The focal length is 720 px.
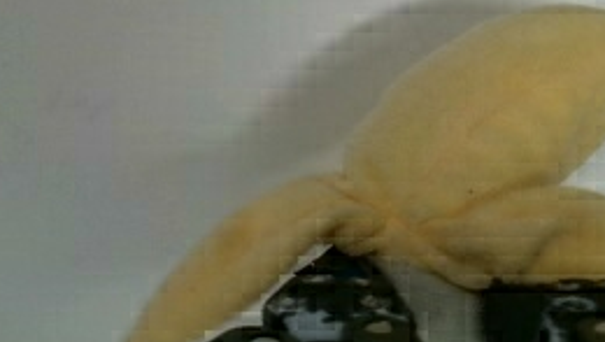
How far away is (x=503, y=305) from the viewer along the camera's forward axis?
0.504 feet

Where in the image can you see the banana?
(487, 180)

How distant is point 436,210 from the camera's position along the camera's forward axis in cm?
16.4

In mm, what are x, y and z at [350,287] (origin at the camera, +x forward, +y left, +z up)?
(134, -9, -21)

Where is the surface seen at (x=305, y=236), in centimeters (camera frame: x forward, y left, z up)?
(15.8, -0.1, -1.4)

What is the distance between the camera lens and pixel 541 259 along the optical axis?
0.16 m

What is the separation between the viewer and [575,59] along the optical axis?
170mm

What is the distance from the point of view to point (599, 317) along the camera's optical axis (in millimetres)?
123

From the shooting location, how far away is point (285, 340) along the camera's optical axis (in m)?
0.11

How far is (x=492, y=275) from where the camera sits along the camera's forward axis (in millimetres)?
165

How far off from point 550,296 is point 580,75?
0.200ft

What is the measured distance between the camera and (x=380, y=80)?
0.18 m
